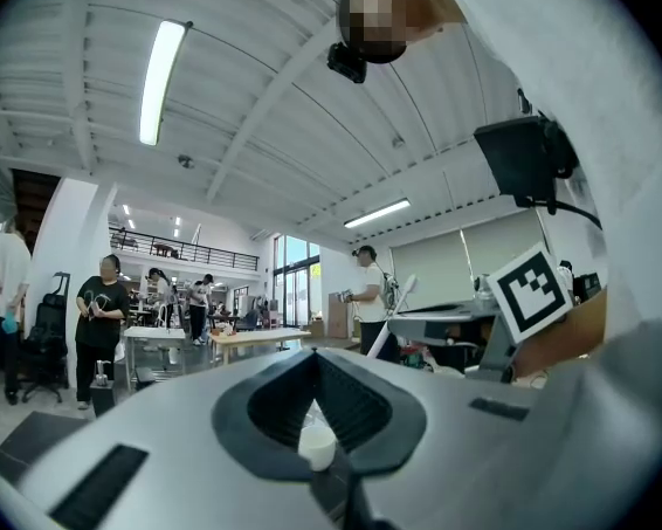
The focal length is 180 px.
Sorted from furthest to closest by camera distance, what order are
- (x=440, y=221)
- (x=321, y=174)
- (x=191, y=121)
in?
(x=440, y=221), (x=321, y=174), (x=191, y=121)

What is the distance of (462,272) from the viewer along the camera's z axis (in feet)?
9.800

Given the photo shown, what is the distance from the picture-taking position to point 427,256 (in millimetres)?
3398

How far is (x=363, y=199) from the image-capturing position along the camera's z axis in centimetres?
265.2

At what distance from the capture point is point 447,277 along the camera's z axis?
313.5cm

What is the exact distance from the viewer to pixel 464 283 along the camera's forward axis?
2.933 meters

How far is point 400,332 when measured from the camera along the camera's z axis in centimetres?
17.7

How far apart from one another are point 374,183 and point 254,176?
1645 millimetres

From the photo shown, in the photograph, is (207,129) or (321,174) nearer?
(207,129)

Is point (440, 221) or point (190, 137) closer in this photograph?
point (190, 137)

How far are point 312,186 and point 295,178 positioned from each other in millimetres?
294

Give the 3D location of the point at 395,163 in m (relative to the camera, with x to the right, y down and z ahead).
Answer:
(0.806, -1.233, 1.934)

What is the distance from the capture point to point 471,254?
9.452ft

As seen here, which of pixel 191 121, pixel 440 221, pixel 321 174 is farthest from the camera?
pixel 440 221

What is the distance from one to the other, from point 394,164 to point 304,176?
3.760ft

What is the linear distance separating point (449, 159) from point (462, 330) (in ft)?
7.842

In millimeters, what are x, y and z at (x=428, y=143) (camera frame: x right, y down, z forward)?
(1081, -1310, 1585)

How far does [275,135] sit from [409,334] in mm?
2018

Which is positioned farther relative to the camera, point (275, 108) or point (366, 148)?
point (366, 148)

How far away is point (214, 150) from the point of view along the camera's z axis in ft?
5.000

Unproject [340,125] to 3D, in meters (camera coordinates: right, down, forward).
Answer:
(0.119, -1.341, 1.448)

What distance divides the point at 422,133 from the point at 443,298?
2.838 metres

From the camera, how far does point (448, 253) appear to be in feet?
10.422
